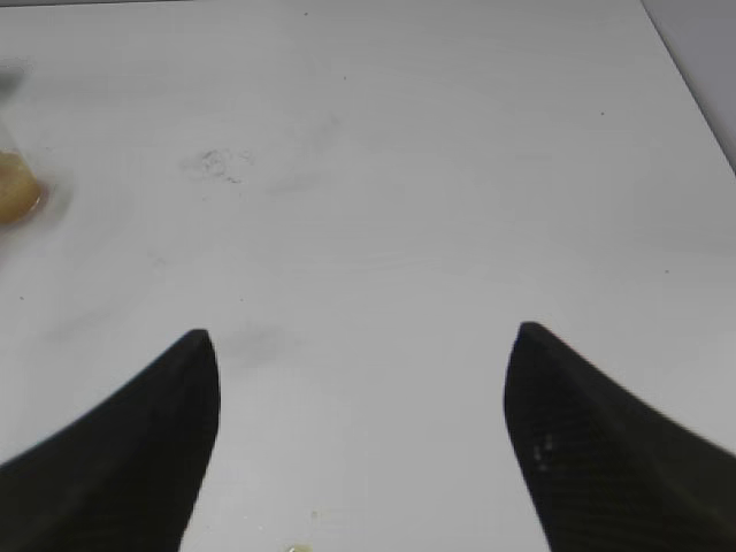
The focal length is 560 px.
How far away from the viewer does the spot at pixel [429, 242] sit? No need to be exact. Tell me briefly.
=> Around 42 cm.
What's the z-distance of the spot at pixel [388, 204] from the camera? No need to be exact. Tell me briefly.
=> Maybe 45 cm.
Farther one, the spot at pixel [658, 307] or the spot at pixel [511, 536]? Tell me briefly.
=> The spot at pixel [658, 307] is farther.
